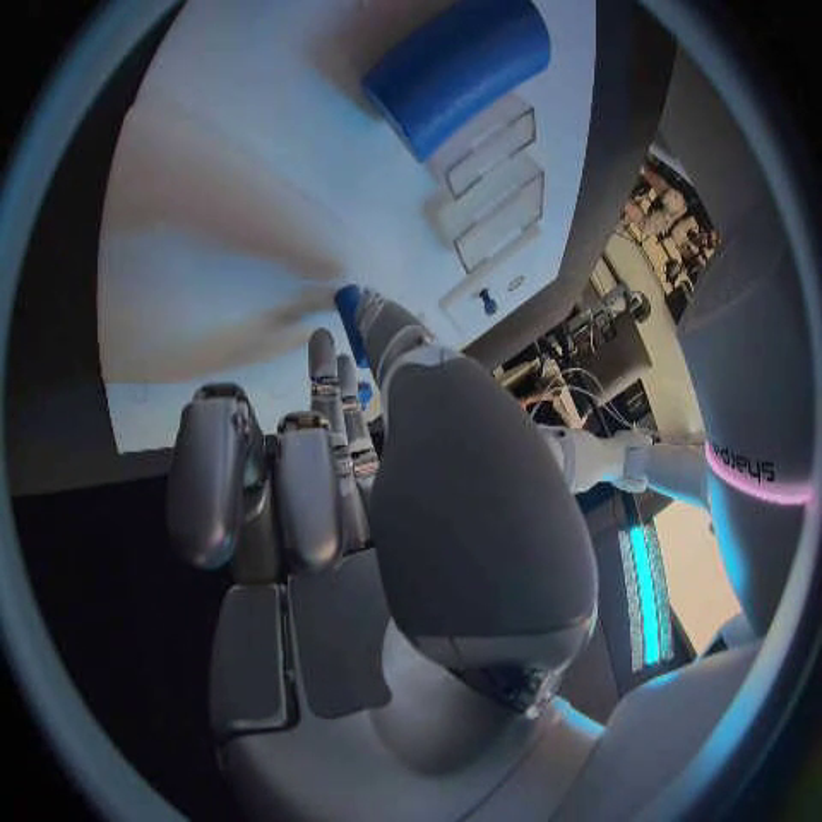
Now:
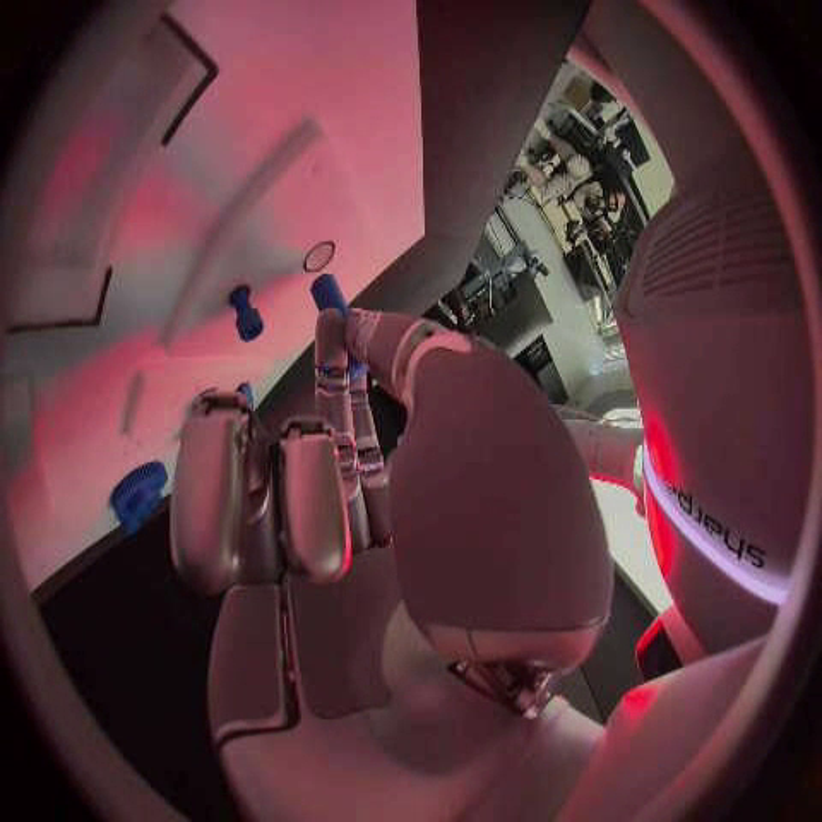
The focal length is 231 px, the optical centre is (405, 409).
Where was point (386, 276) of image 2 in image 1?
[530, 302]
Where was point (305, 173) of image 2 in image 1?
[528, 244]
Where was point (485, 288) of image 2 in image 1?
[587, 326]
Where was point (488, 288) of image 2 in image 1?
[590, 326]
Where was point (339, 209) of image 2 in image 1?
[530, 260]
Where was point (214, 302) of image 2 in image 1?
[475, 290]
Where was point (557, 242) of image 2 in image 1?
[657, 282]
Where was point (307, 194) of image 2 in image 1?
[525, 252]
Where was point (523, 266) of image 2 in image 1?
[623, 305]
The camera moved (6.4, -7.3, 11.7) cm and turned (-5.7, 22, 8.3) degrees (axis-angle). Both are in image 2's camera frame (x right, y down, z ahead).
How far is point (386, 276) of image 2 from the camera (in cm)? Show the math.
Same point in image 1: (530, 302)
Lens distortion: too large to triangulate
Estimated depth ≈ 23.4 cm
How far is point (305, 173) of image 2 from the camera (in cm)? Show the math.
Same point in image 1: (528, 244)
Lens distortion: too large to triangulate
Estimated depth ≈ 7.1 cm
